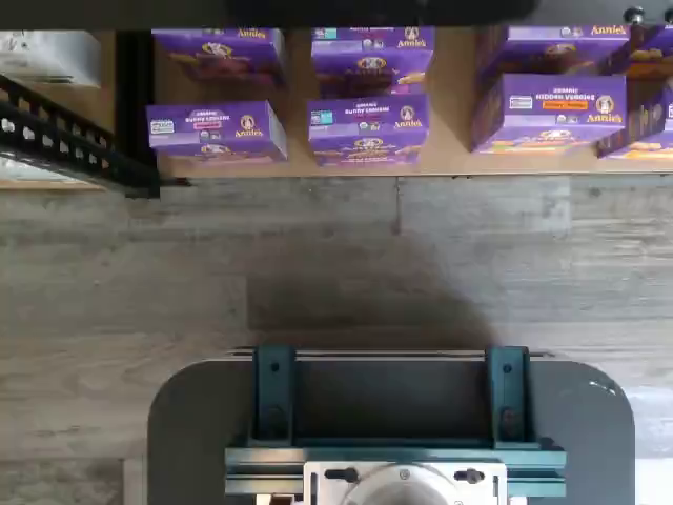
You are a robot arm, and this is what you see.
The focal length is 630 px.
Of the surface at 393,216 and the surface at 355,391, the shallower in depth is the surface at 355,391.
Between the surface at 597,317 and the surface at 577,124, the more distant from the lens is the surface at 597,317.
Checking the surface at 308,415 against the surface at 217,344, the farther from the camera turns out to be the surface at 217,344.
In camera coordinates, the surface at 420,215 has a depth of 0.997 meters.
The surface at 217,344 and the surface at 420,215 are 0.381 meters apart.
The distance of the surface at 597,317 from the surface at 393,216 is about 0.353 meters.
